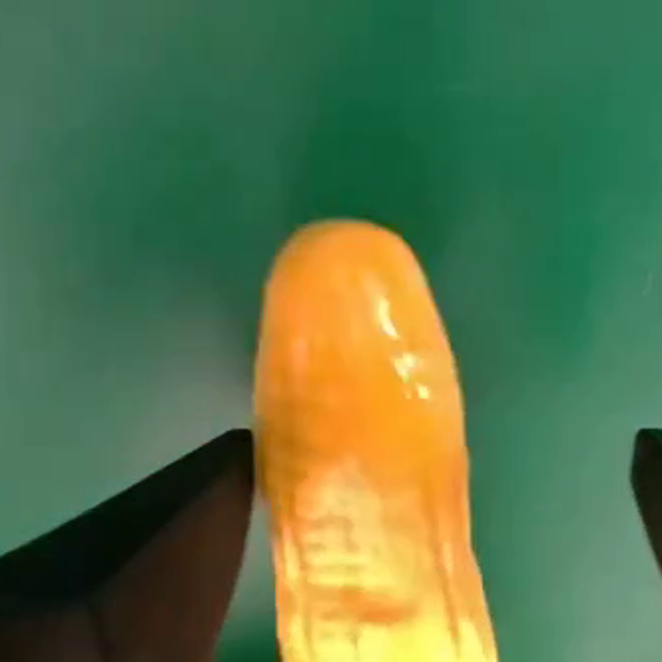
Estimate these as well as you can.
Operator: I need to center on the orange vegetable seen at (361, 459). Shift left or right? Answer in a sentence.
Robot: The lateral correction needed for the orange vegetable seen at (361, 459) is to the left.
